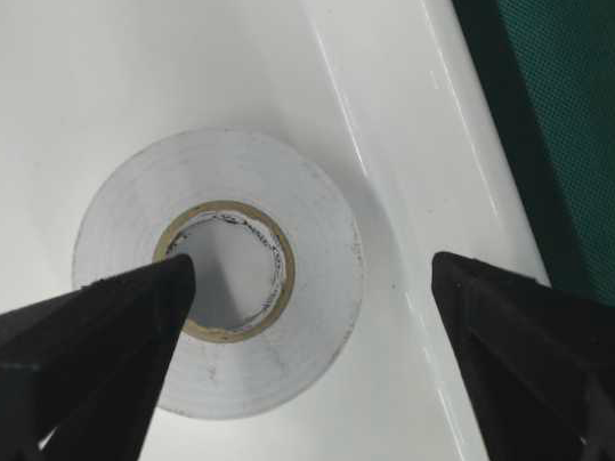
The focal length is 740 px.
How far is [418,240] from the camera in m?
0.22

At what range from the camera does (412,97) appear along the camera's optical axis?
222mm

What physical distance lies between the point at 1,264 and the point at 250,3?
4.11 inches

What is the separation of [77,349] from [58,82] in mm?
136

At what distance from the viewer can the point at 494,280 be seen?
127 millimetres

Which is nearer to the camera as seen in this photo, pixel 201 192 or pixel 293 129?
pixel 201 192

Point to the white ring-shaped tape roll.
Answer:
[218,269]

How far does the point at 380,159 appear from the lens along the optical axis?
0.731ft

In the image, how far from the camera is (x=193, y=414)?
0.614ft

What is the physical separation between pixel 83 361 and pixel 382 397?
0.13 metres

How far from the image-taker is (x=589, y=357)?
90mm

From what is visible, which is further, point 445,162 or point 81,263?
point 445,162

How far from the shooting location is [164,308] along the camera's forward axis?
0.444 ft

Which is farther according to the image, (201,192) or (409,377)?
(409,377)

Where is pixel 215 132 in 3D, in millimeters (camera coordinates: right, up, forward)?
(-25, 26, 200)

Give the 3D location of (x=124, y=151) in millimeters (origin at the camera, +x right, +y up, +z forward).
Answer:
(-52, 23, 214)

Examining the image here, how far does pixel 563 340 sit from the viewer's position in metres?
0.10

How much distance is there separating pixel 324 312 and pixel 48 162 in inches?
3.49
